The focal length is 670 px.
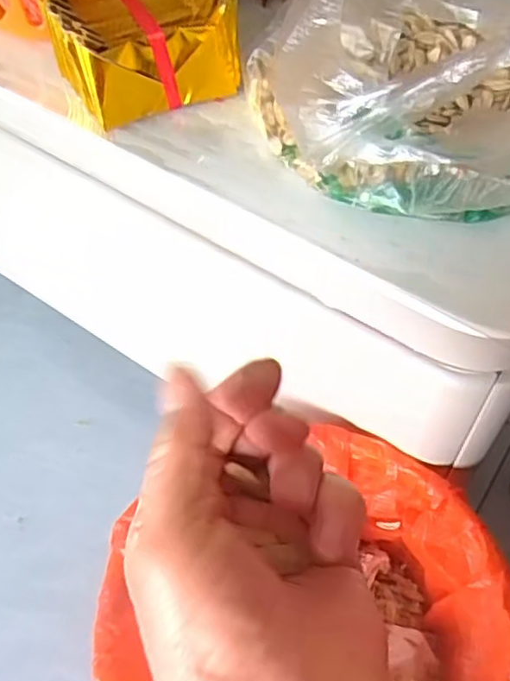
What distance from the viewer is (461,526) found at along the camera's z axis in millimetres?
479

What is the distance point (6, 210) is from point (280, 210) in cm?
37.0

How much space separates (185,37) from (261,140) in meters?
0.09

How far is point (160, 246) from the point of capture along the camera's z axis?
0.53m

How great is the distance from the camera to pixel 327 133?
333 millimetres

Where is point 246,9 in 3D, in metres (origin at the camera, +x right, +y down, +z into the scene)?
(-0.007, -0.282, 0.563)

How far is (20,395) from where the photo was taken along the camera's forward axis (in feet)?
2.87

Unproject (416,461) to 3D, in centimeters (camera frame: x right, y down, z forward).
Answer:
(12.4, 9.3, 50.9)

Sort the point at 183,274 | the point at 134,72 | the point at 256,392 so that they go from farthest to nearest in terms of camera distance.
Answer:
the point at 183,274, the point at 134,72, the point at 256,392

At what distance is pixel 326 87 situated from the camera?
0.33 metres

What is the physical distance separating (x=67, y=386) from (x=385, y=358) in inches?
21.72

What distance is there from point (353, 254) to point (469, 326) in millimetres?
80

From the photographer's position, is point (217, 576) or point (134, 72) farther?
point (134, 72)

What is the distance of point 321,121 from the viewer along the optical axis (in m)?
0.33

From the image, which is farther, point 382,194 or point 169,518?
point 382,194

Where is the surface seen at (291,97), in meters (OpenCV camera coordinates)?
(0.019, -0.125, 0.340)

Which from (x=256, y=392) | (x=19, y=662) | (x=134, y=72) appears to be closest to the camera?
(x=256, y=392)

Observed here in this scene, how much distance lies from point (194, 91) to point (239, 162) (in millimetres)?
69

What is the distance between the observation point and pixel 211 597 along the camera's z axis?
0.17 m

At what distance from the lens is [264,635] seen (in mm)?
172

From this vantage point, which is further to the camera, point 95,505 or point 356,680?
point 95,505

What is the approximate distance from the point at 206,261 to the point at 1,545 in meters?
0.45

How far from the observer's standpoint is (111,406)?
33.70 inches
